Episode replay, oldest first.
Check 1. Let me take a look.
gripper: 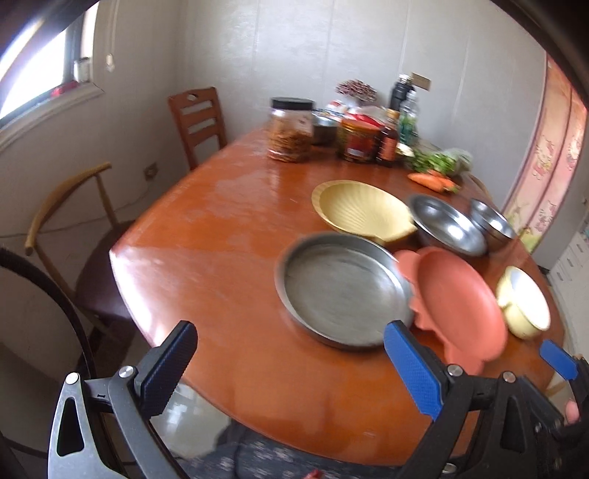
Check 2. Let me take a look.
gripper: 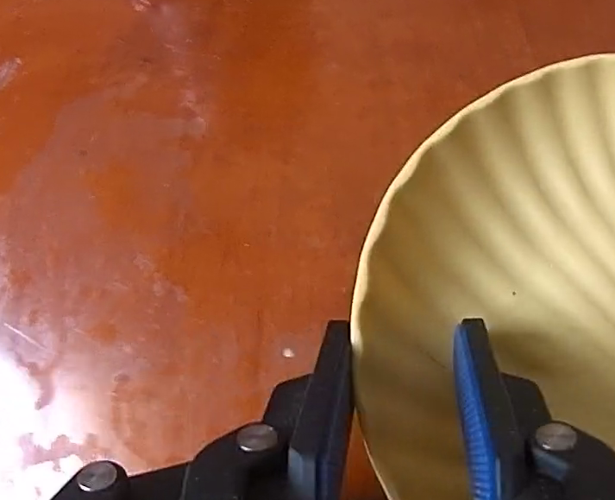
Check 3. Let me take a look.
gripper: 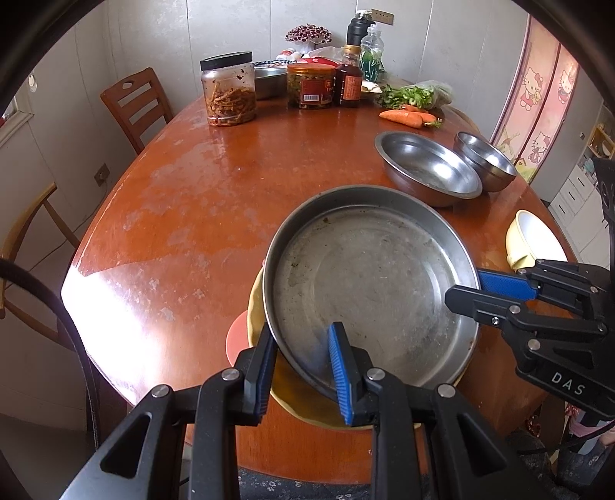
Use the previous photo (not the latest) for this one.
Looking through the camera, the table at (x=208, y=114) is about 7.0 in away.
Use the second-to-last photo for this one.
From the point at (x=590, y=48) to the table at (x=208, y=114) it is 5.7 in.
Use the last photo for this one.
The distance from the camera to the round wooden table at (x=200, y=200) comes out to 9.6 in.
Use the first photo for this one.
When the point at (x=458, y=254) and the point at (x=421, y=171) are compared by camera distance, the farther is the point at (x=421, y=171).
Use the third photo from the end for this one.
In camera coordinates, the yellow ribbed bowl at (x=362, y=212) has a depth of 13.2 in.
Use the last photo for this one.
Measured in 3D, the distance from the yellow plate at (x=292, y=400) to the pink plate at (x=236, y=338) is 2.0 in.
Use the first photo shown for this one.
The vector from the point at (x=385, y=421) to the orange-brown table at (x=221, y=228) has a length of 11.1 in.
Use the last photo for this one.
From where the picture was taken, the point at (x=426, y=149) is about 11.0 in away.
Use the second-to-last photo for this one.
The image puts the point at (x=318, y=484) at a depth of 3.0 in.
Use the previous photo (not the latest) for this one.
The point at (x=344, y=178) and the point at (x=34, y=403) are 4.8 in apart.
